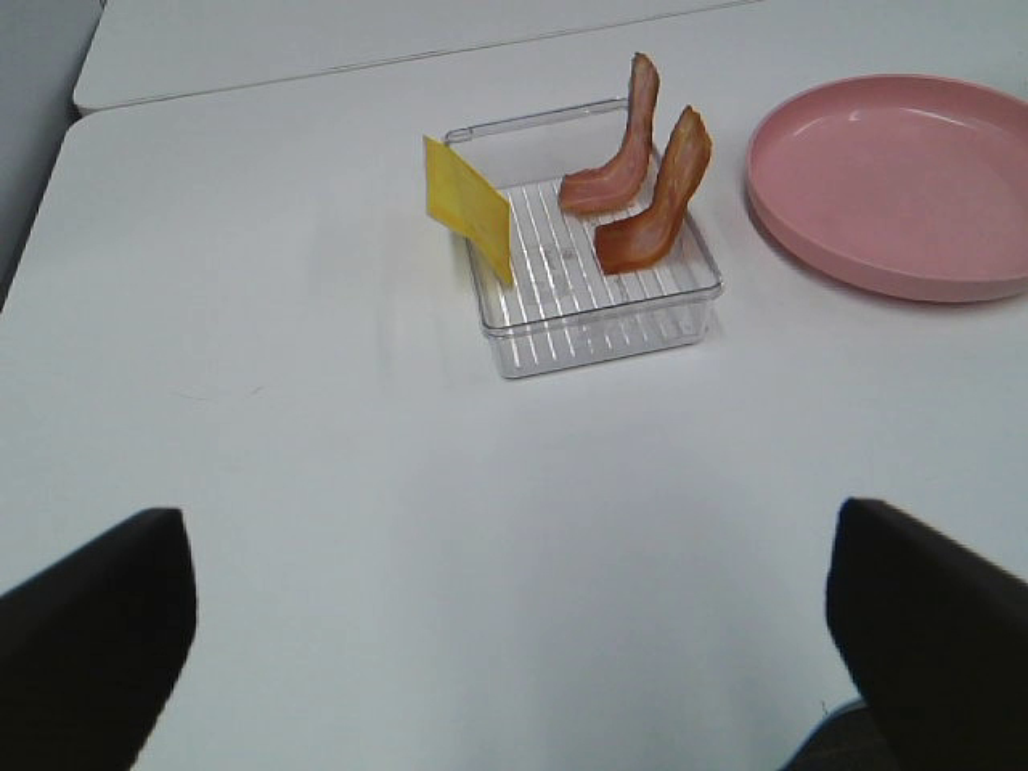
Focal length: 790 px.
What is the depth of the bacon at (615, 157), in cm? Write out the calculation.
Actual size ≈ 9.4 cm
Edges: (583, 214), (658, 85)
Apparent size = √((658 − 583)² + (214 − 85)²) = 149 px
Depth = focal length × actual size ÷ apparent size = 790 × 9.4 ÷ 149 = 49.8 cm
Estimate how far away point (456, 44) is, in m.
0.706
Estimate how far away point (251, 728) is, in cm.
34.6
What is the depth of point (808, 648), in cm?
34.7
